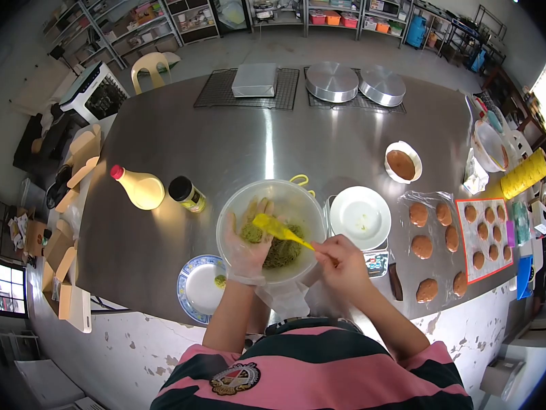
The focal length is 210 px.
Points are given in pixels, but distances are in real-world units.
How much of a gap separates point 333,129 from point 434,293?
72.9 cm

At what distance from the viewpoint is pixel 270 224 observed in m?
0.339

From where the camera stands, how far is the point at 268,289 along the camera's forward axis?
489mm

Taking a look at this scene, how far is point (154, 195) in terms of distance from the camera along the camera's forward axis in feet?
1.899

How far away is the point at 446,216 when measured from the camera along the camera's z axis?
1.690 feet

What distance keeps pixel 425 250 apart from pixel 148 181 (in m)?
0.842

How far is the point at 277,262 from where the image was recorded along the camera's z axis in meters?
0.511

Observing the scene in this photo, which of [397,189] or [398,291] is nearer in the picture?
[398,291]

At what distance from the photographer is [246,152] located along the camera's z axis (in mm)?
1958

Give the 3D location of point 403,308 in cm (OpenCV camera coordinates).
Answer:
(36.5, 28.7, 44.9)

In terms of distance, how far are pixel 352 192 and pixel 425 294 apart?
38.3cm

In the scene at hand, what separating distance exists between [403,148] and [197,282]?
0.731 metres

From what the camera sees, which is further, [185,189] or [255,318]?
[255,318]

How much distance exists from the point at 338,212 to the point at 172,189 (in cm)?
42.5

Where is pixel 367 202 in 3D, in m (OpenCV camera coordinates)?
(0.242, -0.006, 0.498)

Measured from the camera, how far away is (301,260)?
1.681ft

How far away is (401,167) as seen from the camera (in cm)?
55.6

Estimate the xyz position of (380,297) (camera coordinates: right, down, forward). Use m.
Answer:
(0.168, 0.143, 0.274)

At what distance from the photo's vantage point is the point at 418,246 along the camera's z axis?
49.9cm

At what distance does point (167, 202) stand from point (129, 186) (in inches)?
7.13
